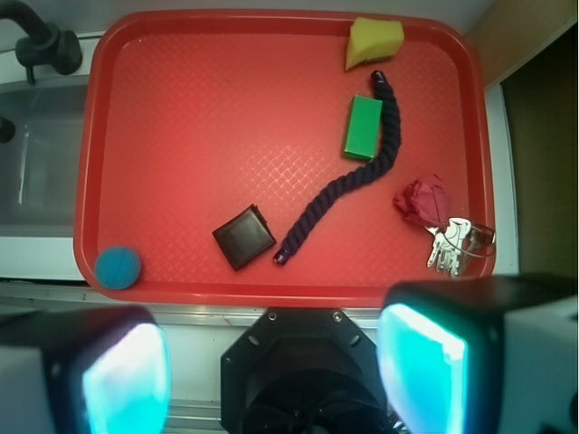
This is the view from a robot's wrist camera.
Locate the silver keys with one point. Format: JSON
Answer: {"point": [450, 245]}
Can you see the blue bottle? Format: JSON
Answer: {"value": false}
